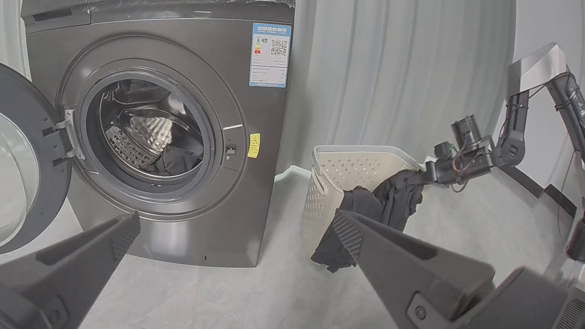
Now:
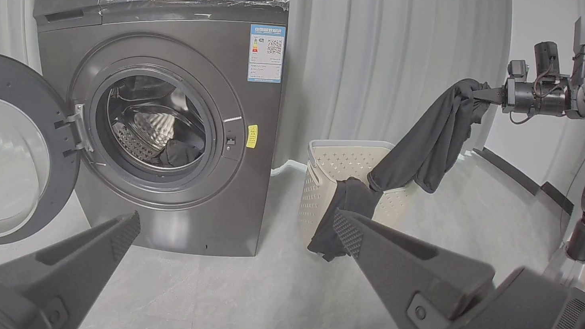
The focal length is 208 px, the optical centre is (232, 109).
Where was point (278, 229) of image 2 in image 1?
[280, 238]
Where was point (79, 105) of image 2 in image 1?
[69, 111]
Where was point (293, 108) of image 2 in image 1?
[296, 111]
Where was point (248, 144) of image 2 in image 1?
[250, 153]
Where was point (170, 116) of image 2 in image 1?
[168, 120]
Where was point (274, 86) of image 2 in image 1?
[278, 91]
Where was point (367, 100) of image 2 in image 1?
[372, 102]
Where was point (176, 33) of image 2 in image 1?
[171, 33]
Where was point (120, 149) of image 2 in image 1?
[113, 157]
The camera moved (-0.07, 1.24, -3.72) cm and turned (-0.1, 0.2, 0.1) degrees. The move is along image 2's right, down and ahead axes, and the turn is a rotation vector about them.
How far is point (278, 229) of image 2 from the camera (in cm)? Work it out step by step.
Match in image 1: (280, 238)
Lens distortion: too large to triangulate
Depth ≈ 73.7 cm
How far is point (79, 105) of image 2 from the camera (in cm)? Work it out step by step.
Match in image 1: (69, 111)
Lens distortion: too large to triangulate
Depth ≈ 44.8 cm
